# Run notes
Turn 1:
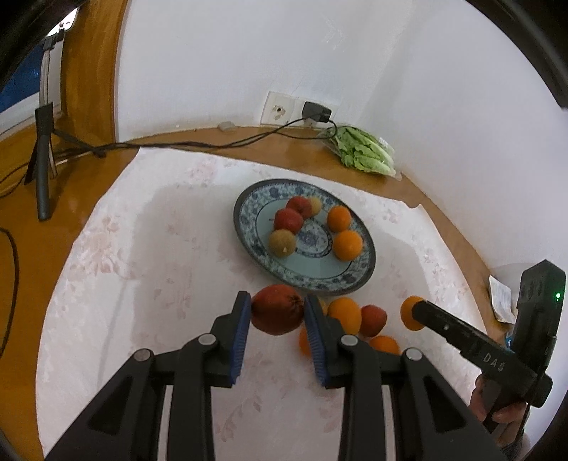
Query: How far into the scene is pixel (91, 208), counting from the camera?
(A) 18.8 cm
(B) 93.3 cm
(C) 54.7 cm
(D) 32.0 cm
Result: A
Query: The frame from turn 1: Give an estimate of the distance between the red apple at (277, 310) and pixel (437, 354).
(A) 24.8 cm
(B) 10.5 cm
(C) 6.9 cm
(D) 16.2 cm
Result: A
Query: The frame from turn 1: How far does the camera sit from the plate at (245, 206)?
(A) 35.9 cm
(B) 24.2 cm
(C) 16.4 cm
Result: B
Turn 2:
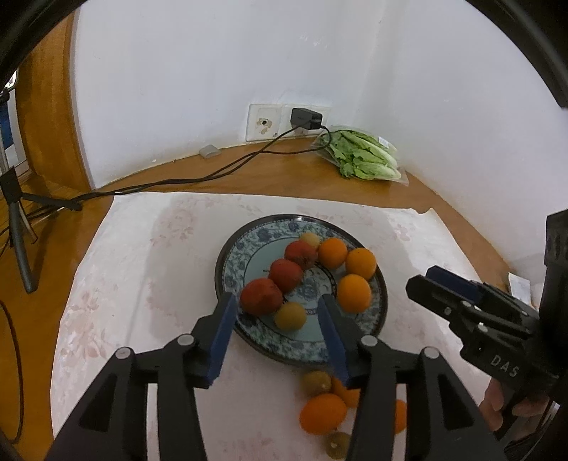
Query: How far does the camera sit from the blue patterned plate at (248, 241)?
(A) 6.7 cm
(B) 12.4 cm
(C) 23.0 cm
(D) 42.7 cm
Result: C
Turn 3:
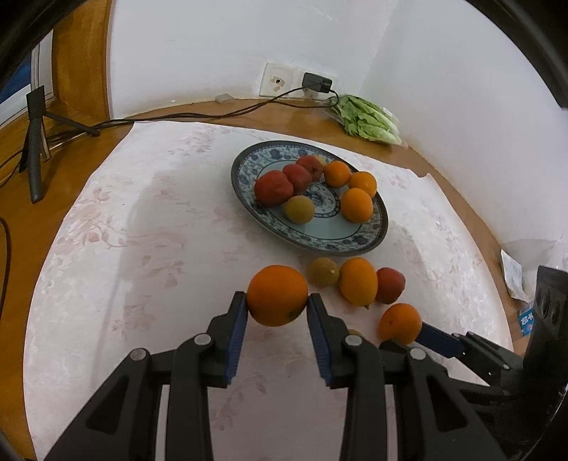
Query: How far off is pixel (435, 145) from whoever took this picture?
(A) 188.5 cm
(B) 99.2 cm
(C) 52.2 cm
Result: C
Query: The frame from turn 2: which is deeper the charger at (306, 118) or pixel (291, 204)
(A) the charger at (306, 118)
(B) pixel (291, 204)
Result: A
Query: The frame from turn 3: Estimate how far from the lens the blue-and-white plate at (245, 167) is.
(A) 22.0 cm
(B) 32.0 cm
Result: A
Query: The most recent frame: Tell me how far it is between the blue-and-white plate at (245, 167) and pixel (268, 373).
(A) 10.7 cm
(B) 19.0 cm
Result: B
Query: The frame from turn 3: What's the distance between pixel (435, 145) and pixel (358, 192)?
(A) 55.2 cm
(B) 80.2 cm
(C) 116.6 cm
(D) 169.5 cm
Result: A
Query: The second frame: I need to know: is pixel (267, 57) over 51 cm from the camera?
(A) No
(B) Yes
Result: A
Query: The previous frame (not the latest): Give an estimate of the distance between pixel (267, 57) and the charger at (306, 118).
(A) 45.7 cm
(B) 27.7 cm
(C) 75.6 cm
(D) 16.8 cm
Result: D
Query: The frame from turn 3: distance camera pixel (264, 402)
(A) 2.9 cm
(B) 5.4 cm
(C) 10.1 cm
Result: C
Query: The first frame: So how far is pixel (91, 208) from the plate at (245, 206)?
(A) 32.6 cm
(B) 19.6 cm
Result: B
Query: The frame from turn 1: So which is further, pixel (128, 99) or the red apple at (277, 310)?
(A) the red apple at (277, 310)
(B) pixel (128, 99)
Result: B
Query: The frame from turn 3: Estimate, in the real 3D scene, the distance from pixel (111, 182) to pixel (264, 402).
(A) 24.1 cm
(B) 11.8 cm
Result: A
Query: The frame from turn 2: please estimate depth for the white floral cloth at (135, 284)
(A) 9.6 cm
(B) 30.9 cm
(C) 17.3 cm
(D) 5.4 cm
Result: C
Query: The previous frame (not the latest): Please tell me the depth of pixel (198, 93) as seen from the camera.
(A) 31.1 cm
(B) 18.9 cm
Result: A
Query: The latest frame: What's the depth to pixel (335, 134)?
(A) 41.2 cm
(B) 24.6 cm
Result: A
